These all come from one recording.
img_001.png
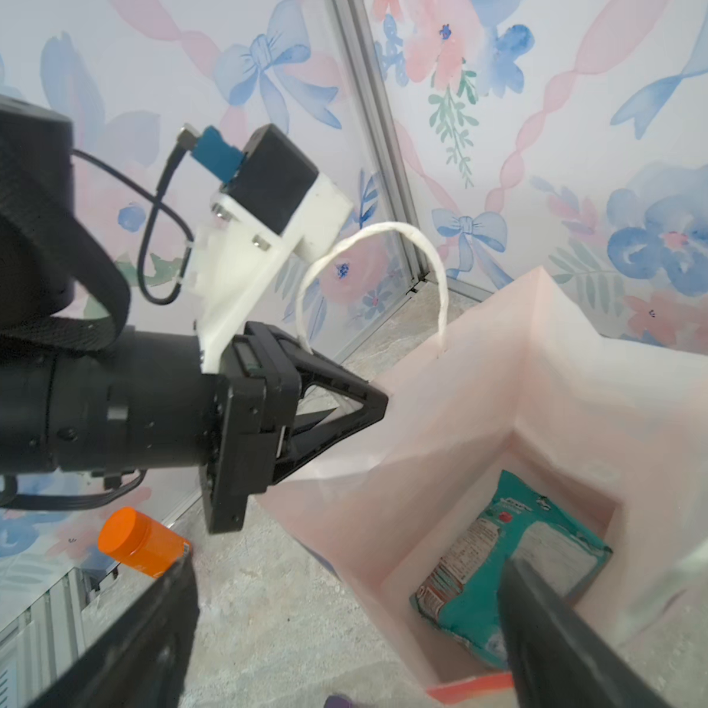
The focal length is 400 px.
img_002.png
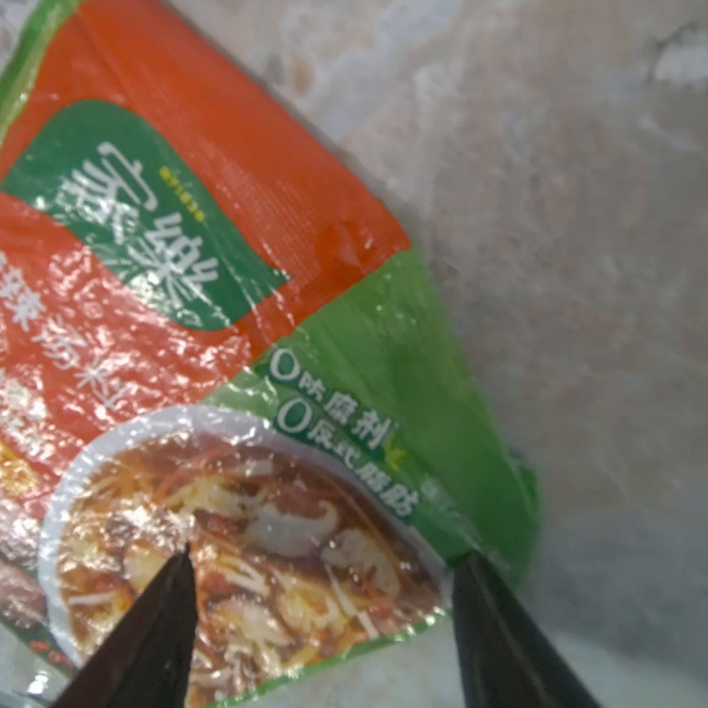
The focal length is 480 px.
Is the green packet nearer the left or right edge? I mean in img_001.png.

right

